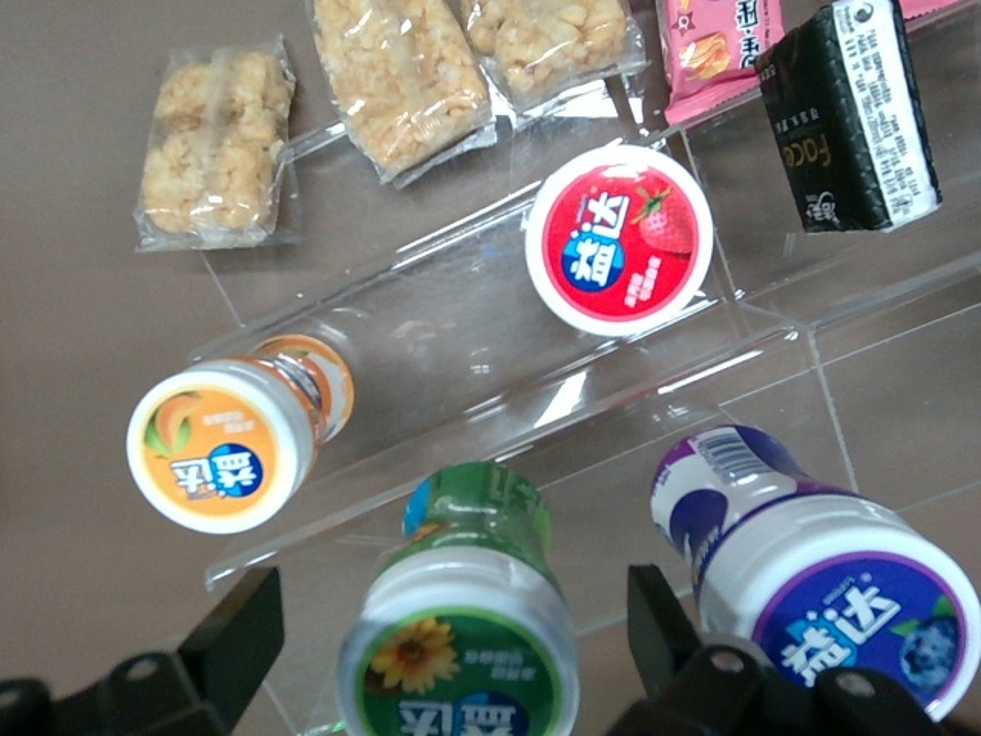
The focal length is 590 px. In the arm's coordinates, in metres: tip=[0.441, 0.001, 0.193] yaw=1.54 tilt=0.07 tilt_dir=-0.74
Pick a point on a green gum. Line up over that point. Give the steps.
Green gum: pixel (459, 620)
Spot straight below the gripper: (460, 571)
Error right in the image ≈ 0.004 m
Error up in the image ≈ 0.005 m (measured parallel to the ground, though from here the point appears below the landing spot)
Image right, in the arm's axes = (cos(yaw), sin(yaw)) = (cos(1.54), sin(1.54)) = (0.031, 1.000)
Image up, in the arm's axes = (-sin(yaw), cos(yaw)) = (-1.000, 0.031)
Move = error right × image right + error up × image up = 0.004 × (0.031, 1.000) + 0.005 × (-1.000, 0.031) = (-0.005, 0.004) m
Goal = tip + move = (0.441, 0.001) + (-0.005, 0.004) = (0.436, 0.005) m
Length of the move = √((-0.005)² + 0.004²) = 0.006 m
Lined up to begin with (within 0.02 m)? 0.006 < 0.02, so yes
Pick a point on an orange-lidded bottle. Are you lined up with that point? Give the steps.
Orange-lidded bottle: pixel (232, 439)
Spot straight below the gripper: (460, 571)
Error right in the image ≈ -0.073 m
Error up in the image ≈ 0.027 m
Image right, in the arm's axes = (cos(yaw), sin(yaw)) = (cos(1.54), sin(1.54)) = (0.031, 1.000)
Image up, in the arm's axes = (-sin(yaw), cos(yaw)) = (-1.000, 0.031)
Move = error right × image right + error up × image up = -0.073 × (0.031, 1.000) + 0.027 × (-1.000, 0.031) = (-0.029, -0.072) m
Goal = tip + move = (0.441, 0.001) + (-0.029, -0.072) = (0.412, -0.071) m
Length of the move = √((-0.029)² + (-0.072)²) = 0.078 m
Lined up (within 0.02 m)? 0.078 ≥ 0.02, so no
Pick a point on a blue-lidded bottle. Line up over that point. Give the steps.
Blue-lidded bottle: pixel (819, 574)
Spot straight below the gripper: (460, 571)
Error right in the image ≈ 0.079 m
Error up in the image ≈ 0.014 m
Image right, in the arm's axes = (cos(yaw), sin(yaw)) = (cos(1.54), sin(1.54)) = (0.031, 1.000)
Image up, in the arm's axes = (-sin(yaw), cos(yaw)) = (-1.000, 0.031)
Move = error right × image right + error up × image up = 0.079 × (0.031, 1.000) + 0.014 × (-1.000, 0.031) = (-0.012, 0.079) m
Goal = tip + move = (0.441, 0.001) + (-0.012, 0.079) = (0.429, 0.080) m
Length of the move = √((-0.012)² + 0.079²) = 0.080 m
Lined up to begin with (within 0.02 m)? 0.080 ≥ 0.02, so no
